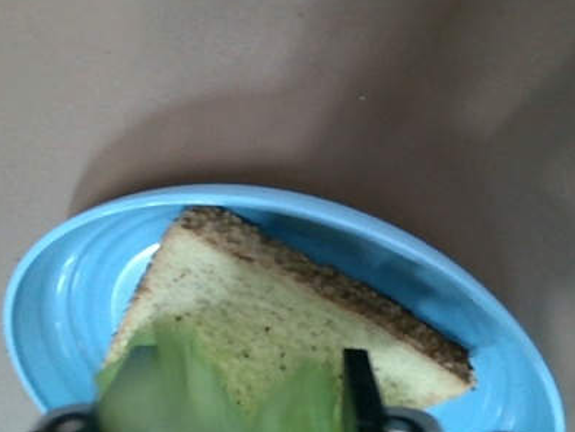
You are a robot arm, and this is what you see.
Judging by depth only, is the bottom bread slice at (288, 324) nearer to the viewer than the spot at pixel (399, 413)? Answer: no
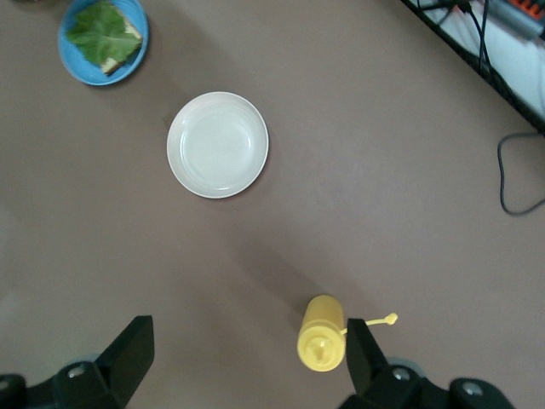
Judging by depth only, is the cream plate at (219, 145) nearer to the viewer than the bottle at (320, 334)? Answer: no
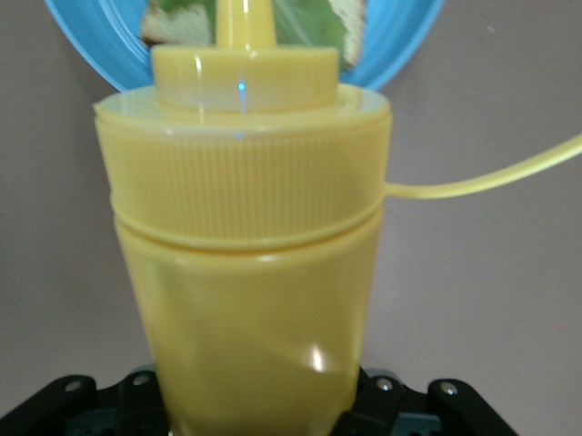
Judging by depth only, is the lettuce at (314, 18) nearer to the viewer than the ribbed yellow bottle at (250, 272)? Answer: no
